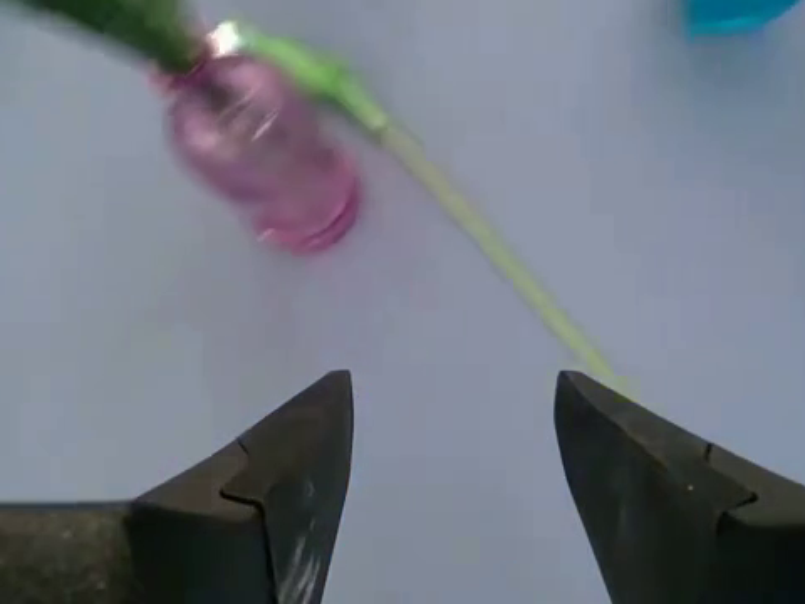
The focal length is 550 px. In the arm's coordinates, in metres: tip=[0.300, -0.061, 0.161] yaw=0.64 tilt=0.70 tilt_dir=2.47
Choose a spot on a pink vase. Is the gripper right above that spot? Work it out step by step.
Pink vase: at (267, 160)
Where the gripper would land: (501, 445)
Error right in the image ≈ -0.085 m
Error up in the image ≈ 0.110 m
Image right, in the arm's axes = (cos(yaw), sin(yaw)) = (cos(0.64), sin(0.64)) = (0.802, 0.597)
Image up, in the arm's axes = (-sin(yaw), cos(yaw)) = (-0.597, 0.802)
Move = error right × image right + error up × image up = -0.085 × (0.802, 0.597) + 0.110 × (-0.597, 0.802) = (-0.134, 0.037) m
New position = tip + move = (0.300, -0.061) + (-0.134, 0.037) = (0.166, -0.024) m
Length of the move = √((-0.134)² + 0.037²) = 0.139 m
Lined up (within 0.02 m)? 0.139 ≥ 0.02, so no
